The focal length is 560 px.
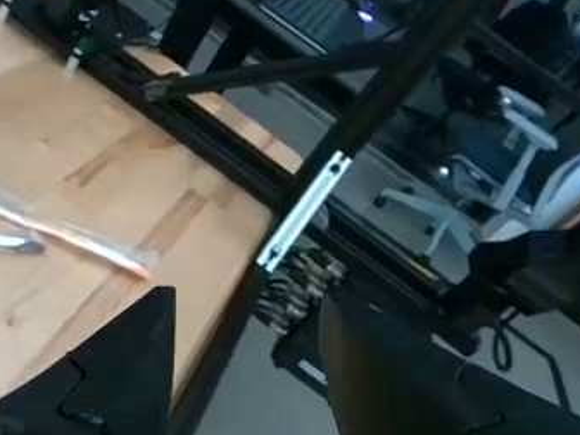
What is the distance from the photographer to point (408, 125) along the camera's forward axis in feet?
11.656

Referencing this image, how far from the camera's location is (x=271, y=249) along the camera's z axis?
60.9cm

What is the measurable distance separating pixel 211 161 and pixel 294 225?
144mm

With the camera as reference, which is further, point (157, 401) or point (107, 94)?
point (107, 94)

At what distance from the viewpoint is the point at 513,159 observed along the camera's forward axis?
2810 millimetres

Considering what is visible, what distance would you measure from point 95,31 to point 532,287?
0.581m

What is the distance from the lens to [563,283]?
0.652 meters

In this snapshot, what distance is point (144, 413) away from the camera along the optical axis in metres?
0.072

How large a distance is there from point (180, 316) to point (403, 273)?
13.73 inches

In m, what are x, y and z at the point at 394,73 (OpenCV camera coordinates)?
(0.102, -0.146, 0.589)

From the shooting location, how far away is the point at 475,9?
1.799ft

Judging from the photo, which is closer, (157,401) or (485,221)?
(157,401)

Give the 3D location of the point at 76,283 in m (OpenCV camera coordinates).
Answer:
(-0.174, 0.054, 0.435)

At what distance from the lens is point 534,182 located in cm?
273.6

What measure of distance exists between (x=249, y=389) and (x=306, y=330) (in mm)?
940

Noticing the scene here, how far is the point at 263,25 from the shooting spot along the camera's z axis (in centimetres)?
100.9

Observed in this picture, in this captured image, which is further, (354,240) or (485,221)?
(485,221)

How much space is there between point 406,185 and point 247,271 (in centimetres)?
290.5

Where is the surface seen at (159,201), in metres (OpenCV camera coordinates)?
(-0.138, -0.017, 0.576)

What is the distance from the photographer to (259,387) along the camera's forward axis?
5.403 feet

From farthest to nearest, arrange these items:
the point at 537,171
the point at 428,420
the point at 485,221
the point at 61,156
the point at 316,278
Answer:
the point at 485,221, the point at 537,171, the point at 316,278, the point at 61,156, the point at 428,420

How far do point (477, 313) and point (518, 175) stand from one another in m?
2.176

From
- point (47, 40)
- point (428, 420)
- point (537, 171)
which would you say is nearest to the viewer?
point (428, 420)
